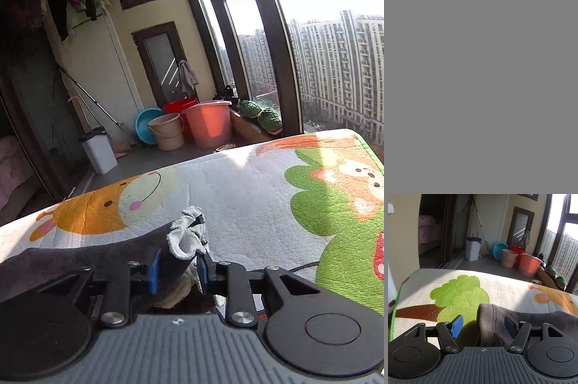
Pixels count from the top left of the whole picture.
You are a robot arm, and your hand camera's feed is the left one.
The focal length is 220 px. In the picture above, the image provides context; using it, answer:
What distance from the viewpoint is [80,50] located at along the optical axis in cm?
161.1

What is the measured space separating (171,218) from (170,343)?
0.20m

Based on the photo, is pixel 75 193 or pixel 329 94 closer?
pixel 329 94

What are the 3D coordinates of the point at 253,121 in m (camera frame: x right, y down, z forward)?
(0.392, -0.441, 1.308)

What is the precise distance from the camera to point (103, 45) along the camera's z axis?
1641mm

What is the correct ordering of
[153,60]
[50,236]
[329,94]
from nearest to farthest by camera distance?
[50,236] → [329,94] → [153,60]

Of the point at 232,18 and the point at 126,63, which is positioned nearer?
the point at 232,18

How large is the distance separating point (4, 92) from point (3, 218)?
0.99 m

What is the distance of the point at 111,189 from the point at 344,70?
0.80 m

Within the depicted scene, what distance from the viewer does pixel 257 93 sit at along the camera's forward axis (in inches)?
52.01

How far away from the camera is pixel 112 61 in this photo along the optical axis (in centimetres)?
175.0

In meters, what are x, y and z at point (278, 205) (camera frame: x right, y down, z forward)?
(0.089, 0.013, 0.215)

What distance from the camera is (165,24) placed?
5.407 feet

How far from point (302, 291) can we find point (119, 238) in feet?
0.72

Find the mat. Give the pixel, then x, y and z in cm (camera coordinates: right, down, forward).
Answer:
(264,191), at (8.1, -0.1, 23.7)

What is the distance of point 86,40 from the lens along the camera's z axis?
5.144ft

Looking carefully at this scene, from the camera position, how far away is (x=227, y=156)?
317mm

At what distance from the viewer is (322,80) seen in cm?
67.1
